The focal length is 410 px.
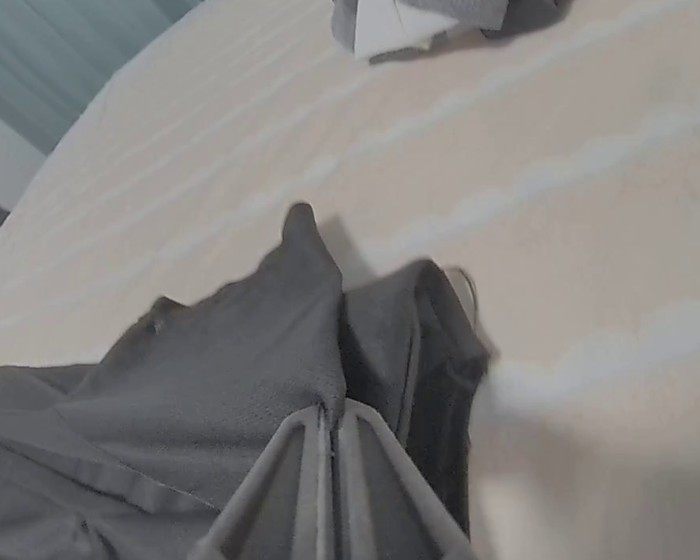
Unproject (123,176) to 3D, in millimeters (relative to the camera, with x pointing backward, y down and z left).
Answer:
(-468, -124, 289)

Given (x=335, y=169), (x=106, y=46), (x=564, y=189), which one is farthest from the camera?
(x=106, y=46)

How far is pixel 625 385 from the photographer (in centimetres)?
11.2

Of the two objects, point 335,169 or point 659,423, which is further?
point 335,169

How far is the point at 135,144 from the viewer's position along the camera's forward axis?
52.0cm

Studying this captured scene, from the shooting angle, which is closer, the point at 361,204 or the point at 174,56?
the point at 361,204

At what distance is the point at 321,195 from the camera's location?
0.230 metres

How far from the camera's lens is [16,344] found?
400 mm

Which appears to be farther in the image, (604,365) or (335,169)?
(335,169)

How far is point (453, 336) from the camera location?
0.132 meters

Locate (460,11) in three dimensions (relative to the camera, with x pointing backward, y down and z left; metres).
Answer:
(-0.189, -0.141, -0.062)

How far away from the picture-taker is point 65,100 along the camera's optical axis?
1779 millimetres

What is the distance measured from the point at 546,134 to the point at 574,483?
0.136 meters

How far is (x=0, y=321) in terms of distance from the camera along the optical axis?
0.490 meters

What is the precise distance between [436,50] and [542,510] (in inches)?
9.91

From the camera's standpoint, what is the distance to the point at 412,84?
236mm

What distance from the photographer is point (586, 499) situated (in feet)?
0.341

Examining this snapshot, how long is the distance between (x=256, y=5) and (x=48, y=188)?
63.5 centimetres

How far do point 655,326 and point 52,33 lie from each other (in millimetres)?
2273

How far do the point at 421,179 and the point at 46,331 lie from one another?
39.7 cm

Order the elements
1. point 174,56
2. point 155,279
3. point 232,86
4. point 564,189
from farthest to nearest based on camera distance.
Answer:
point 174,56, point 232,86, point 155,279, point 564,189

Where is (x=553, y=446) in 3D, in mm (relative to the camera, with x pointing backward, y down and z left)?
(-116, 51, -60)

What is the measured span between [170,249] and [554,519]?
28.5 centimetres
